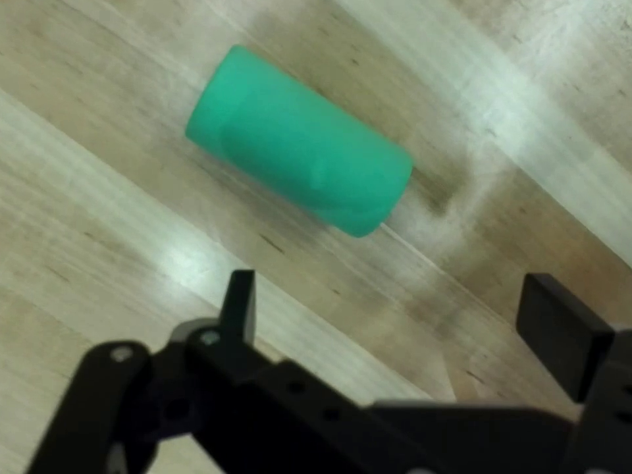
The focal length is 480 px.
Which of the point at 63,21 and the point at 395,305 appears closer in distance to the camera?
the point at 63,21

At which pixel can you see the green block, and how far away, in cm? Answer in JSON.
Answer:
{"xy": [300, 141], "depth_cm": 16.0}

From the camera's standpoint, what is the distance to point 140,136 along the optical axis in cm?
19.4

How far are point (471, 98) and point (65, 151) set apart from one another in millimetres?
165

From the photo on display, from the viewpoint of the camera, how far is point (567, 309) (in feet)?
0.443

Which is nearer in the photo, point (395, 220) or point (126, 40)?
point (126, 40)

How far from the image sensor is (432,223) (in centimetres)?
20.9

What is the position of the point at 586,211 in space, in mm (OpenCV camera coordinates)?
(114, -11, 208)

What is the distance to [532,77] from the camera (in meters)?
0.187

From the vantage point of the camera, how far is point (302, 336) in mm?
230

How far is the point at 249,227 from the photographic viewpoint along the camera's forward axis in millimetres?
209

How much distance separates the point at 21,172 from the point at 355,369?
0.572 feet

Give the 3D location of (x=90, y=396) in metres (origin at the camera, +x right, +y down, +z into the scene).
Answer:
(-0.043, 0.031, 0.091)

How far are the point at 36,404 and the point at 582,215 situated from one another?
0.274m

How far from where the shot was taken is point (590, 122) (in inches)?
7.64

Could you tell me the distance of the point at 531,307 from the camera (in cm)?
15.5

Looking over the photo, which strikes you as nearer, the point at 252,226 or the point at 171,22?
the point at 171,22

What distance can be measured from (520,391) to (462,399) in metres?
0.029
